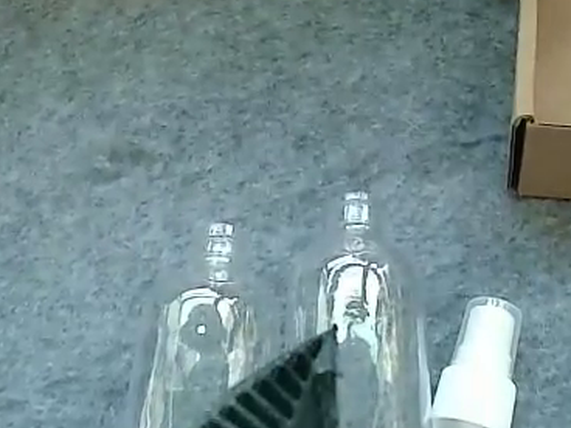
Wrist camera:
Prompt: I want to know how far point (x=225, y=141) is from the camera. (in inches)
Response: Around 10.9 inches.

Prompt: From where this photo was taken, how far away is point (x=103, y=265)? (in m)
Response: Maybe 0.259 meters.

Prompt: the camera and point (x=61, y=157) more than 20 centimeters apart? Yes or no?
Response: Yes

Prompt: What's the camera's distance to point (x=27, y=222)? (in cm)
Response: 27.7 centimeters.

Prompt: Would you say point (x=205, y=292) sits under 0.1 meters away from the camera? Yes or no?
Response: No

